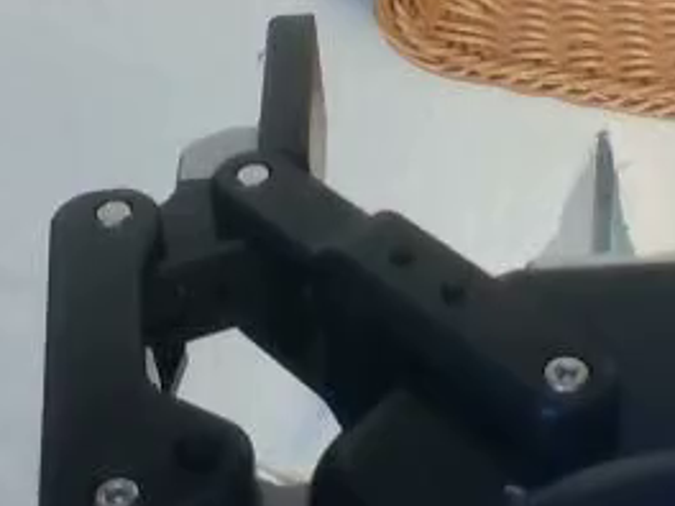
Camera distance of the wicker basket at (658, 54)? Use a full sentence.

Along the camera's viewing axis, the wicker basket at (658, 54) is 60.8 cm out.

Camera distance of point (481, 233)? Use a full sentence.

Along the camera's viewing axis, point (481, 233) is 74.1 cm out.

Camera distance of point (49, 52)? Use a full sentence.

Along the camera's viewing axis, point (49, 52) is 67.0 cm out.

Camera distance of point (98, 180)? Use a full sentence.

Along the camera's viewing axis, point (98, 180) is 72.4 cm out.

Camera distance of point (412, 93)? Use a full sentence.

Along the camera's viewing axis, point (412, 93) is 68.1 cm out.

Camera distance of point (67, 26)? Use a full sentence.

Along the camera's viewing axis, point (67, 26) is 65.9 cm out.

